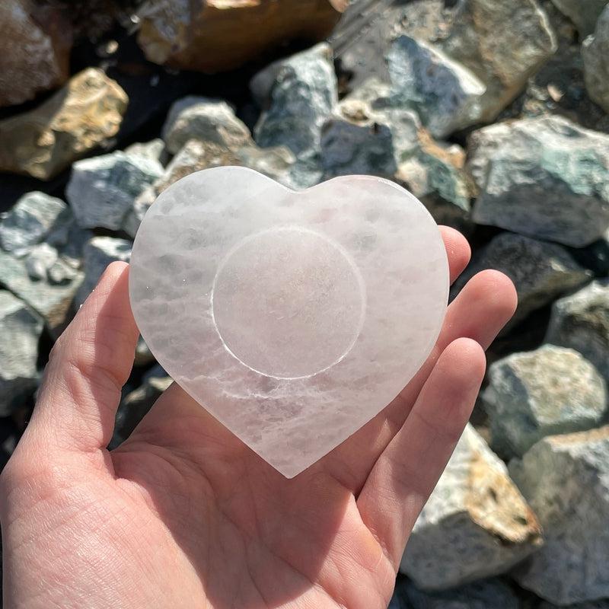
**The white selenite heart width?**
Around 104 mm across.

**Please determine how far apart the white selenite heart @ (289, 301) and the gray rock @ (470, 522) are.**
~116 mm

